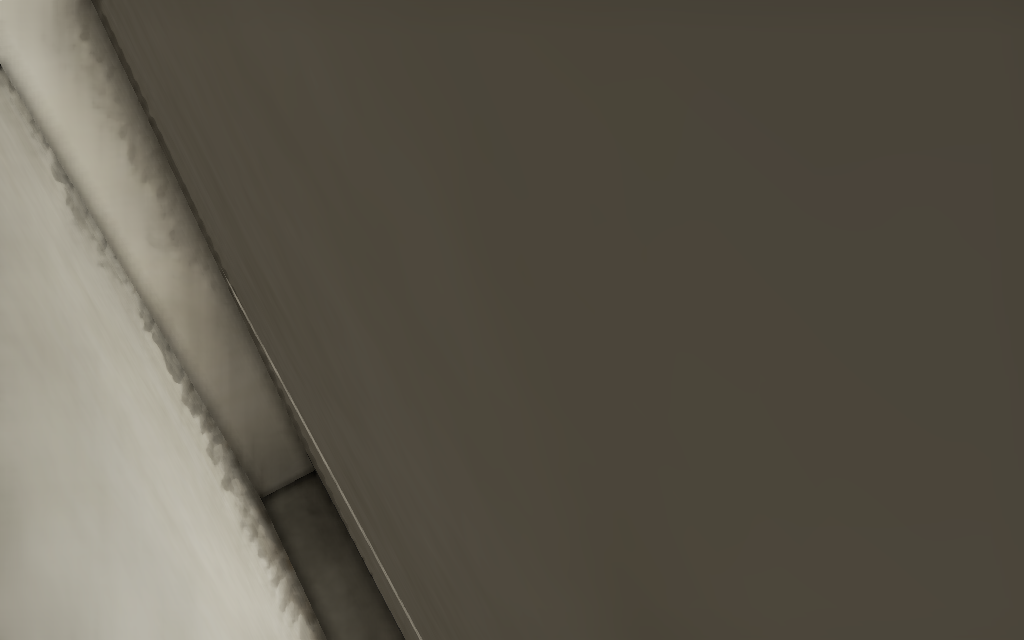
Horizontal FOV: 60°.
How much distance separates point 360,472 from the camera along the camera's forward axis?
93.9 cm

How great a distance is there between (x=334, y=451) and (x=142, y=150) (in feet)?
3.488

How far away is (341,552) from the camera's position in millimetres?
2861

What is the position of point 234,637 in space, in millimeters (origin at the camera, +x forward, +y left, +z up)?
(1006, 315, -361)

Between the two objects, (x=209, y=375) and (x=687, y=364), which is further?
(x=209, y=375)

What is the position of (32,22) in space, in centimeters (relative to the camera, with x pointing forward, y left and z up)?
(165.7, 89.8, 55.7)

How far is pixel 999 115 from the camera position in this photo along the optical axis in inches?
2.67

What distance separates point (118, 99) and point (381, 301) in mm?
1736

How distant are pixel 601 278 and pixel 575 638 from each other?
199mm

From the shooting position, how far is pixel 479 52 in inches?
5.95

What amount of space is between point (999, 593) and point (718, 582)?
0.074 m

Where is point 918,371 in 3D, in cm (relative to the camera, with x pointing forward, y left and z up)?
(8.9, -4.1, -0.5)

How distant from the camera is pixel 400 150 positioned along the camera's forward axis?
0.734 feet

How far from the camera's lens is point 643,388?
15.4 cm

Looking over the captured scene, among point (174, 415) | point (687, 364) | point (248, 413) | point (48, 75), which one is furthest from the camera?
point (248, 413)

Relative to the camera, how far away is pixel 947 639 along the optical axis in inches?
4.18

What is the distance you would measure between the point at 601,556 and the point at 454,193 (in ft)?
0.332

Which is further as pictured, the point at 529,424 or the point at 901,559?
the point at 529,424

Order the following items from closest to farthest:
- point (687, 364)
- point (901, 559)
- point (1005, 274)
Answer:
1. point (1005, 274)
2. point (901, 559)
3. point (687, 364)

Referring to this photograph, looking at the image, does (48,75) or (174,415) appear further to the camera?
(48,75)

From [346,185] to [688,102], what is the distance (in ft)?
0.715

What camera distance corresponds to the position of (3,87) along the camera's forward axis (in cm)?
152.2

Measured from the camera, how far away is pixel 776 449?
0.122 meters
